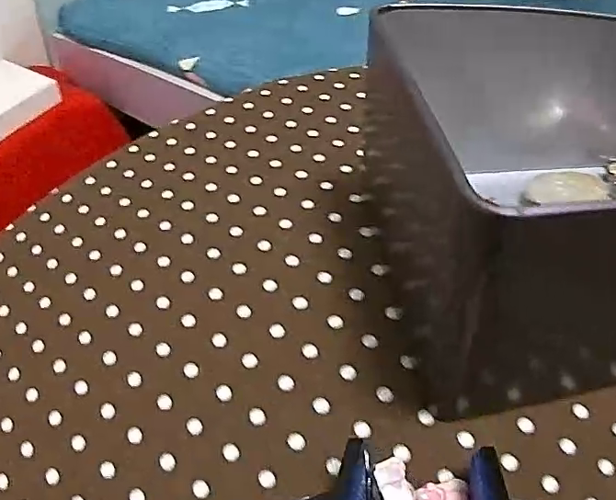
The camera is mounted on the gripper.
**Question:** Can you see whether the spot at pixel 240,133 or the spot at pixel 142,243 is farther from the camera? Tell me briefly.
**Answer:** The spot at pixel 240,133, by depth.

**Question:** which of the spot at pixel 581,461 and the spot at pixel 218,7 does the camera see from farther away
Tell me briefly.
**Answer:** That would be the spot at pixel 218,7.

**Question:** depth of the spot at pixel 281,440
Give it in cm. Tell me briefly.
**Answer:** It's about 13.0 cm away.

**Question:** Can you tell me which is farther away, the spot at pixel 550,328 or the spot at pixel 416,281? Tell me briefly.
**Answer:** The spot at pixel 416,281, it's more distant.

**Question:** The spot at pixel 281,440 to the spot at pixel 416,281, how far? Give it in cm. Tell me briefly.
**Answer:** ~5.1 cm

